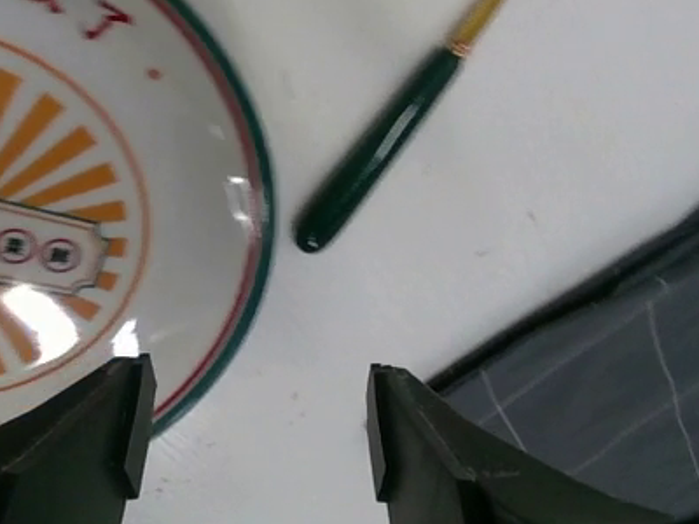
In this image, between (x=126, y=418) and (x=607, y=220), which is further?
(x=607, y=220)

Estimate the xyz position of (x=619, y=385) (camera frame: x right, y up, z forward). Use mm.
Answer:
(144, -67, 380)

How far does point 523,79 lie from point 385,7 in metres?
0.064

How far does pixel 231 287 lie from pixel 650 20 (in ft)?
0.595

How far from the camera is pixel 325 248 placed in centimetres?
25.9

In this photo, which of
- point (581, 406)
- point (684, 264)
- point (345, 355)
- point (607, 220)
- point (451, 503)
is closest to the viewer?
point (451, 503)

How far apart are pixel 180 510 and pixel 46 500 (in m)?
0.230

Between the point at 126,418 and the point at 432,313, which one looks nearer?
the point at 126,418

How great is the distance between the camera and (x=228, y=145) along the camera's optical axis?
0.215 m

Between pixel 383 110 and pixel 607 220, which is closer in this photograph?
pixel 383 110

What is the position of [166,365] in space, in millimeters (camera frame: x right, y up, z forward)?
(-68, -39, 249)

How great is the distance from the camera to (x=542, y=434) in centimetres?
37.6

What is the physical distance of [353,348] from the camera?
29.2 cm

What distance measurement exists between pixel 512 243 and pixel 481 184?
0.121ft

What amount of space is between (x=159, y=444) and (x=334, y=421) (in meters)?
0.080

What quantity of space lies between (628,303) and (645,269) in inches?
0.79

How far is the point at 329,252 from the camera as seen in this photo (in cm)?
26.1

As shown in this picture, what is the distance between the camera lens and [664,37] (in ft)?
0.894

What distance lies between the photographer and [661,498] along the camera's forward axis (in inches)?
18.62

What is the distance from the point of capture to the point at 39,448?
90 mm

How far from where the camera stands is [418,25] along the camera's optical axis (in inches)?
9.00

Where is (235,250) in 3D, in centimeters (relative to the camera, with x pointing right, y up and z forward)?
(-4.0, 0.4, 23.8)

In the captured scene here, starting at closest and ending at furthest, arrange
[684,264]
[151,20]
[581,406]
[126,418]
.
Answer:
[126,418], [151,20], [684,264], [581,406]
